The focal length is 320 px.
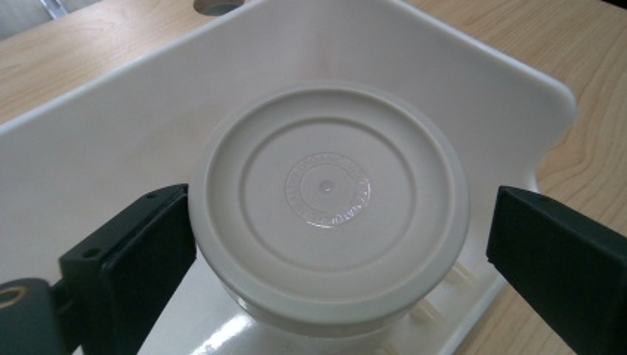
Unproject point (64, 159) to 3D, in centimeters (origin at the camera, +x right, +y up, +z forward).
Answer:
(-9.4, 0.7, 12.0)

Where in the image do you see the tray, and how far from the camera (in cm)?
(111, 141), 12.9 cm

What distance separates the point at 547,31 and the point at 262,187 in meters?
0.307

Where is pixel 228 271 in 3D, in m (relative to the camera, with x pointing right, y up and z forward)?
(-0.021, -0.023, 0.080)

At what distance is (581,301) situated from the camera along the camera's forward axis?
0.066 m

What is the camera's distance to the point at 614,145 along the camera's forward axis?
0.208 meters

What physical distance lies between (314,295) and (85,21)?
1.157 feet

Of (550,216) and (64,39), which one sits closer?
(550,216)

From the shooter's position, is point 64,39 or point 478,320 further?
point 64,39

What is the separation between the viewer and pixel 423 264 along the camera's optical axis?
81 mm

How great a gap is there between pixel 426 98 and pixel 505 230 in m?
0.083

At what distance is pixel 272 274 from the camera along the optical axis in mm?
82

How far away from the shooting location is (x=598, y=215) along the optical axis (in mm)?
183

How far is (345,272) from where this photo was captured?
83 millimetres

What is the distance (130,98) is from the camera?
125mm

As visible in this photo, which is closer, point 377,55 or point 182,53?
point 182,53

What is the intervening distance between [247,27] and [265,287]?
4.51 inches

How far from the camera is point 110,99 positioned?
0.120 meters

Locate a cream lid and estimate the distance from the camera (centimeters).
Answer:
[329, 200], 9.6 centimeters
